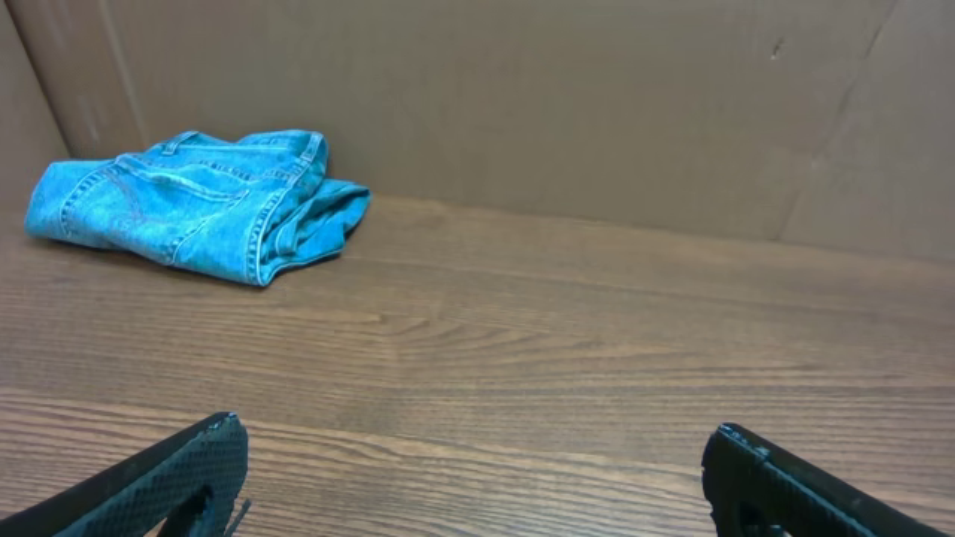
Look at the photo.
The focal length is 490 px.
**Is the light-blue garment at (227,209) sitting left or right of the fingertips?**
left

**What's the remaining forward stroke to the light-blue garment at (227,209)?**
The light-blue garment at (227,209): 0.349 m.

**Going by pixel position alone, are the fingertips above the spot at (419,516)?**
Yes.

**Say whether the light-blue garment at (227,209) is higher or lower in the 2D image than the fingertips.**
The light-blue garment at (227,209) is higher in the 2D image.

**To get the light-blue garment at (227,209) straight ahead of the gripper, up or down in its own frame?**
It's down in the gripper's frame.

